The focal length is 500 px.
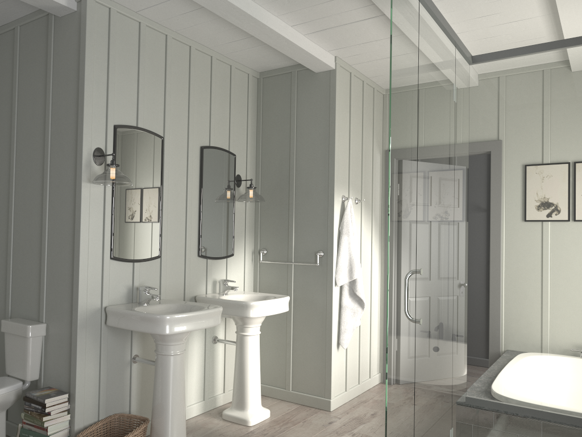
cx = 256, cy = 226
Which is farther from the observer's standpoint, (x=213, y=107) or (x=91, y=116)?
(x=213, y=107)

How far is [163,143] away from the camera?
3452 mm

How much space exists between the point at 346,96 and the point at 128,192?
6.61 ft

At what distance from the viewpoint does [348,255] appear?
13.1 feet

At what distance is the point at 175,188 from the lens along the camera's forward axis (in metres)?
3.58

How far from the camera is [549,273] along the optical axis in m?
1.49

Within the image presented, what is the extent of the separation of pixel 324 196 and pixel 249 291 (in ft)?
3.45

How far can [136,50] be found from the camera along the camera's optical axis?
328cm

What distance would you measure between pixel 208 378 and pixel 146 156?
175 centimetres

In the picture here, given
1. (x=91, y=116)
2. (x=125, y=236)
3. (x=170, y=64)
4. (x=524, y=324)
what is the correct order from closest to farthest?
1. (x=524, y=324)
2. (x=91, y=116)
3. (x=125, y=236)
4. (x=170, y=64)

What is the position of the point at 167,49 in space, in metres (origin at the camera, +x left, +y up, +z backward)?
(0.61, 1.23, -3.50)

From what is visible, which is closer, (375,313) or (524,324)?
(524,324)

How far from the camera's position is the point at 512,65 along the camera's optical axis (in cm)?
156

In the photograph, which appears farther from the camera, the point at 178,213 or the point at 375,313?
the point at 375,313

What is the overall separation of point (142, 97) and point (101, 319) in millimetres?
1449

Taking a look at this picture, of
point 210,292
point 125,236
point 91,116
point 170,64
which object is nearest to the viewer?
point 91,116

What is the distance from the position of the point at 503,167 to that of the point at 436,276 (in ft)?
1.33

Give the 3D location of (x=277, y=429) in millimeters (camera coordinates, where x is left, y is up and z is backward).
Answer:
(-147, -1421, -3520)

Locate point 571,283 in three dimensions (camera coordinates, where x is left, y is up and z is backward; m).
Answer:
(-0.91, -0.16, -1.45)

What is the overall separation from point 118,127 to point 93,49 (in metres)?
0.47

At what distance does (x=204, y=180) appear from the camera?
3.81 meters

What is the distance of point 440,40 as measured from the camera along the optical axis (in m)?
1.69

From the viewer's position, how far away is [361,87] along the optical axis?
4.39 m
